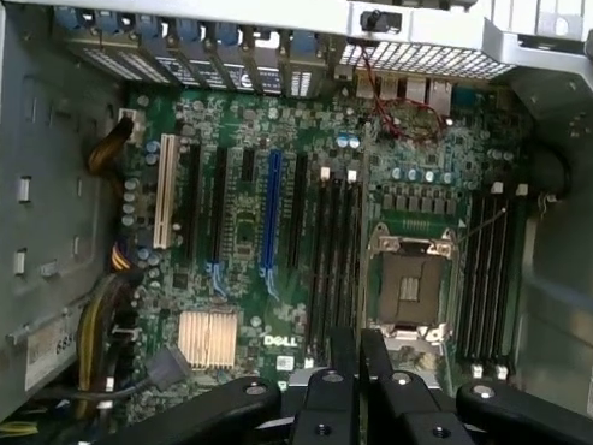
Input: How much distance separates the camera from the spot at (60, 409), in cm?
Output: 33.9 cm or so.
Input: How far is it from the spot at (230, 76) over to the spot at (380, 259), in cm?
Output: Around 18.3 cm.
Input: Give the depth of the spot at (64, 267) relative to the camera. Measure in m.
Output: I'd say 0.308 m.
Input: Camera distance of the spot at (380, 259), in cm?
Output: Depth: 38.4 cm.
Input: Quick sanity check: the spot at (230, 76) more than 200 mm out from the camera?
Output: Yep
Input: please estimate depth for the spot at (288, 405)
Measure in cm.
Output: Roughly 10.7 cm from the viewpoint.
